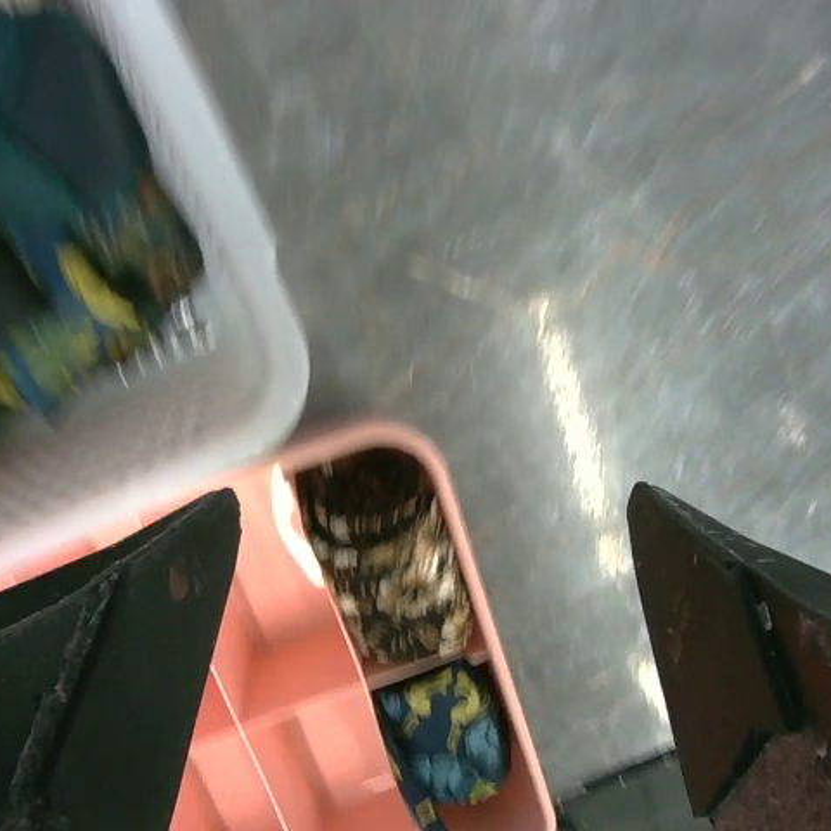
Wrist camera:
* **the brown-and-tan speckled coil at (390, 565) left-right relation to gripper:** Left.
* **approach-axis distance from fingertips to the brown-and-tan speckled coil at (390, 565):** 49 mm.
* **range to the blue-and-yellow coil at (444, 741) from gripper tips:** 212 mm.
